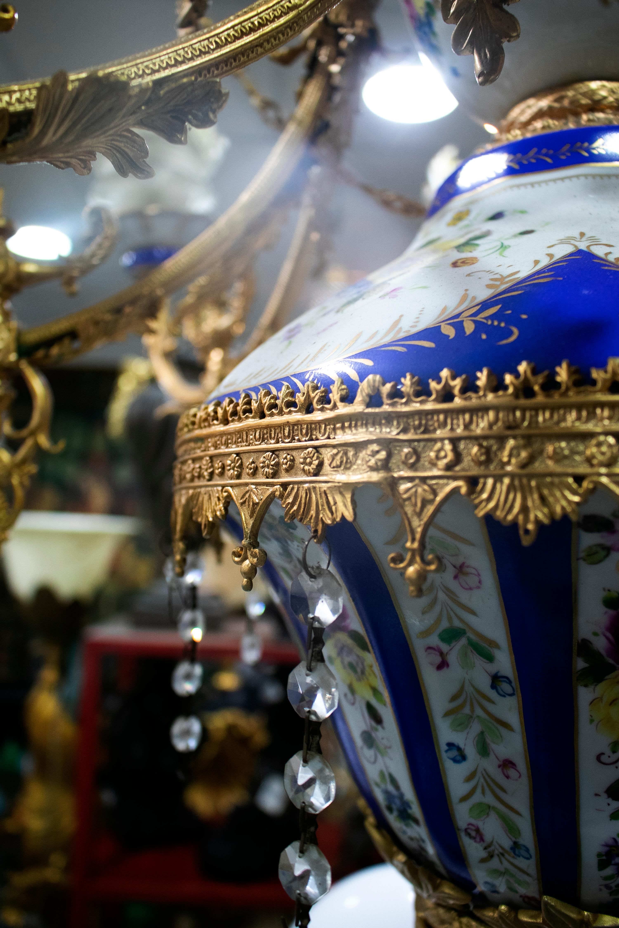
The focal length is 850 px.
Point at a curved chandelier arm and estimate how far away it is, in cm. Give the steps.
Pixel: (188, 256)
Endpoints: (38, 362), (327, 89)
Size in the image = √((327 − 38)² + (362 − 89)²) = 398 px
Real size ≈ 17.8 cm
Distance = focal length × real size / size in the image = 850 × 17.8 / 398 = 38.0 cm
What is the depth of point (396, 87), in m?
0.467
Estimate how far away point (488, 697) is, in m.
0.217
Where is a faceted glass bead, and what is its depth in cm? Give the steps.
Pixel: (309, 781)
Endpoints: (297, 751), (321, 811)
Size in the image = √((321 − 297)² + (811 − 751)²) = 65 px
Real size ≈ 1.6 cm
Distance = focal length × real size / size in the image = 850 × 1.6 / 65 = 20.9 cm
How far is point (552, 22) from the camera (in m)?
0.255
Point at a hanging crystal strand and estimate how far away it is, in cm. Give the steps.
Pixel: (188, 661)
Endpoints: (185, 752), (194, 553)
Size in the image = √((194 − 185)² + (752 − 553)²) = 199 px
Real size ≈ 7.2 cm
Distance = focal length × real size / size in the image = 850 × 7.2 / 199 = 30.8 cm
